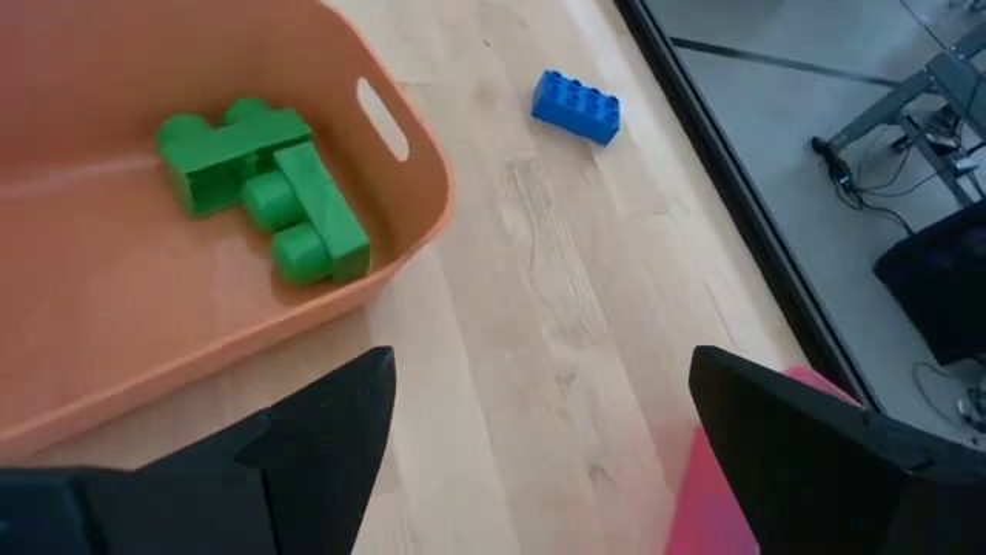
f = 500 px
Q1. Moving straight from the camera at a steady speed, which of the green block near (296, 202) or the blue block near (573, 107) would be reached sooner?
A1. the green block

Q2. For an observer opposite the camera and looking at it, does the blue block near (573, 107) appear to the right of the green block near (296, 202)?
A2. no

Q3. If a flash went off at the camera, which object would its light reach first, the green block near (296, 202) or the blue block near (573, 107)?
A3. the green block

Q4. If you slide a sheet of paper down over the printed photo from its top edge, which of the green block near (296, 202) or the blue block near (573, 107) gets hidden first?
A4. the blue block

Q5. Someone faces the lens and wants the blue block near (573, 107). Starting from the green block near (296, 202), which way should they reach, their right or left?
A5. left

